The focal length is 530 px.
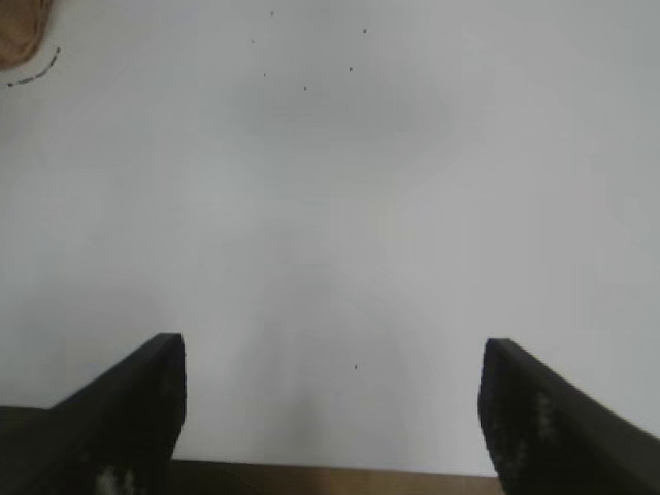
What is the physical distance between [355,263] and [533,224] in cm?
12.2

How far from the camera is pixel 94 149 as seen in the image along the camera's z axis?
0.380 m

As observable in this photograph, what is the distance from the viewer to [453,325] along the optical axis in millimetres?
331

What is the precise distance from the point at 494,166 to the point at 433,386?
0.516 ft

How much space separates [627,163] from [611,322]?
11.6 centimetres

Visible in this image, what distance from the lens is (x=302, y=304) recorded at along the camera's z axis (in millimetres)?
337

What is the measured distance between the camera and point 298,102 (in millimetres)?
390

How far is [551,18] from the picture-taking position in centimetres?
41.3

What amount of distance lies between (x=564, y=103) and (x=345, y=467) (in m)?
0.291

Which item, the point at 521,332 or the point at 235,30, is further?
the point at 235,30

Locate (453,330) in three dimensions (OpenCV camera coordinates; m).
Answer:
(0.075, 0.059, 0.330)

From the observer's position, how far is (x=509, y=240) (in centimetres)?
35.1

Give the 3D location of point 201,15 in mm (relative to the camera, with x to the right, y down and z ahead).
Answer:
(-103, -173, 418)

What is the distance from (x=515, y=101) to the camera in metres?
0.388

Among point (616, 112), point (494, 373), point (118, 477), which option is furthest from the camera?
point (616, 112)

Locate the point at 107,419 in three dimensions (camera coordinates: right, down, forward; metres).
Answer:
(-0.035, 0.029, 0.083)

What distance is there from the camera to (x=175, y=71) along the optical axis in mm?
401

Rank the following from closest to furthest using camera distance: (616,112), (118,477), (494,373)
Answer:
1. (118,477)
2. (494,373)
3. (616,112)

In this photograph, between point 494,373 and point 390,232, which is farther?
point 390,232

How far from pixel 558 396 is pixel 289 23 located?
383 mm

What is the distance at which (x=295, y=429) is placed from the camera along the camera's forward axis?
0.310m

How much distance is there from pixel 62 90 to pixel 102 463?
38.5cm

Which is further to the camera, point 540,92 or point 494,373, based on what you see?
point 540,92
